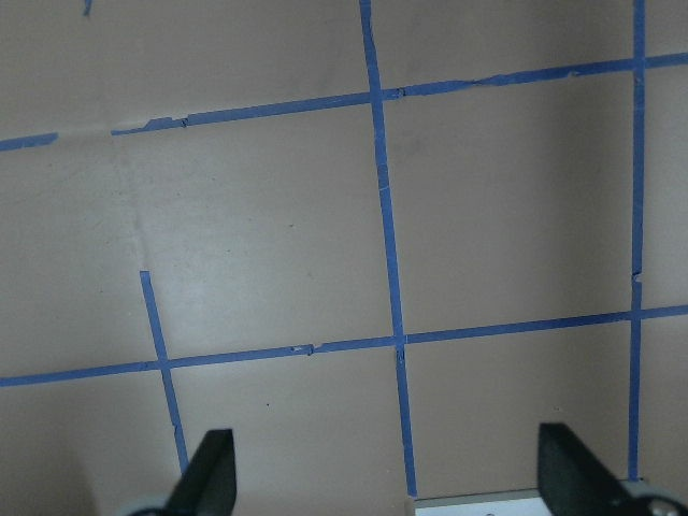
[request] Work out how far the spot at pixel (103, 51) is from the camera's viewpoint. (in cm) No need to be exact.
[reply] 46 cm.
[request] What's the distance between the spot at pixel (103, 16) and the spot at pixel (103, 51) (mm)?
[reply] 29 mm.
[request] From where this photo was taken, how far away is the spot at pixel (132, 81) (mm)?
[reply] 461 mm.
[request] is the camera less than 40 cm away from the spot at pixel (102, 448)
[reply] Nope.
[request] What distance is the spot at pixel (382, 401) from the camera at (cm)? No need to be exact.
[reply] 53 cm.
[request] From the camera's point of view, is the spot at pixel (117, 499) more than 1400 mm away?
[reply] Nope.
